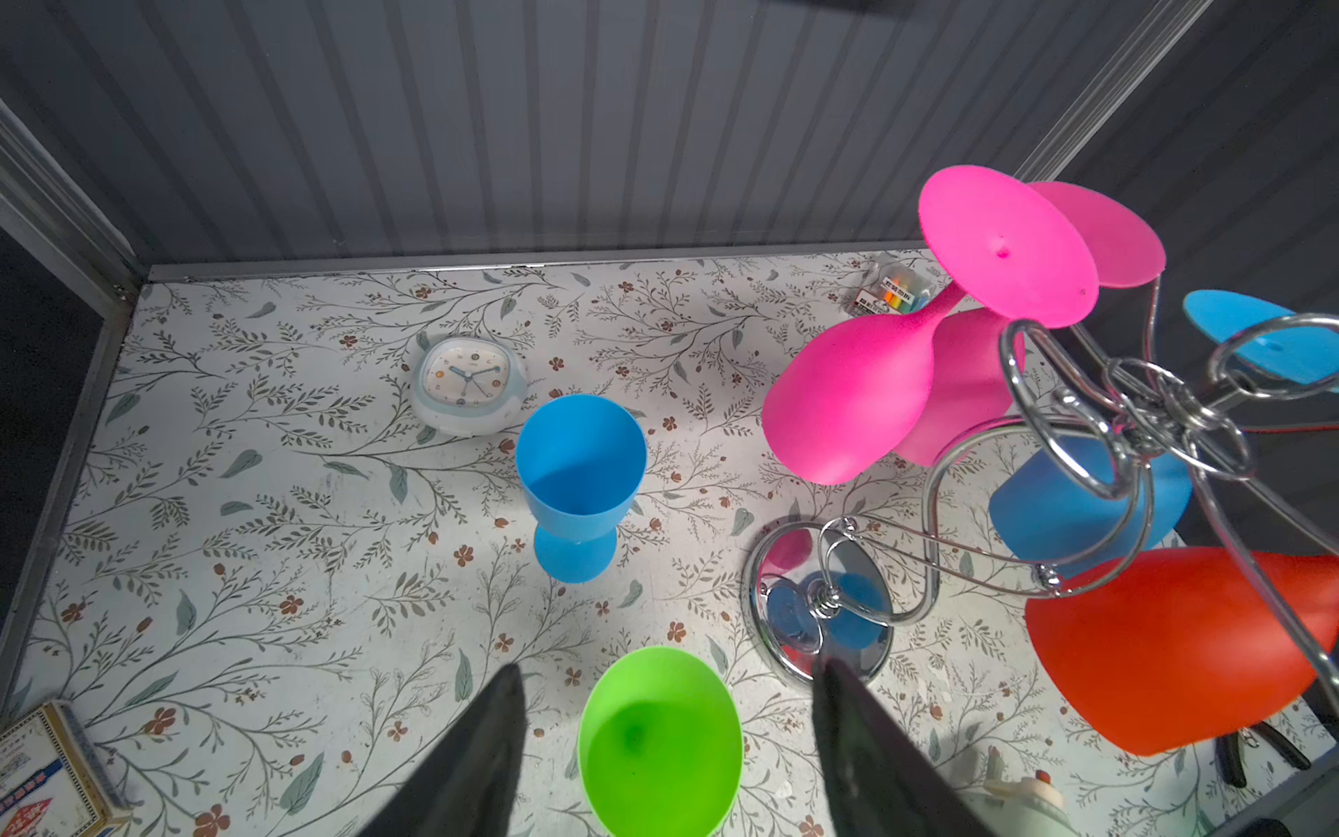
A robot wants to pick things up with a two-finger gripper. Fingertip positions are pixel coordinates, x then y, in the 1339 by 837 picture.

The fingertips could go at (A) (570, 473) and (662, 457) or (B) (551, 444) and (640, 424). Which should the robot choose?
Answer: A

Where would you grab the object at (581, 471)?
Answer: [[520, 499], [636, 506]]

